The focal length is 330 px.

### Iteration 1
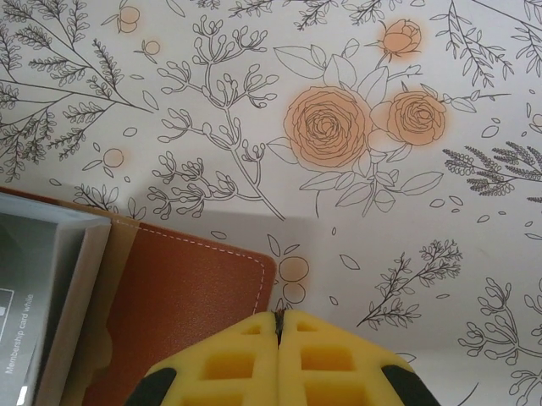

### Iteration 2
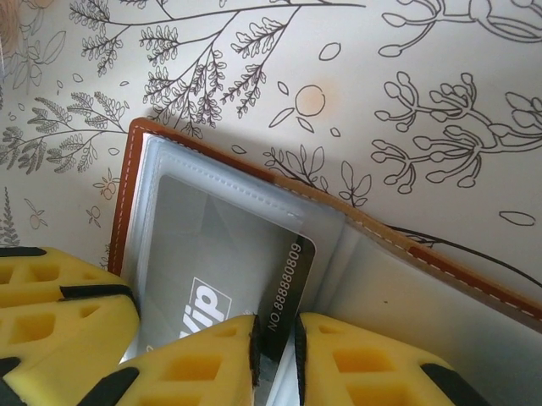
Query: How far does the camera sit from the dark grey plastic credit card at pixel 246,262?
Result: approximately 3.8in
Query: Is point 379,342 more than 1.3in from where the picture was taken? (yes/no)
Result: yes
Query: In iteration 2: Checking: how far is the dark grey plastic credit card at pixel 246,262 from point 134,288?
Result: approximately 2.2in
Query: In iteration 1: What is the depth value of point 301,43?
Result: approximately 6.1in
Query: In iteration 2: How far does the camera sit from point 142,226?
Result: approximately 4.7in
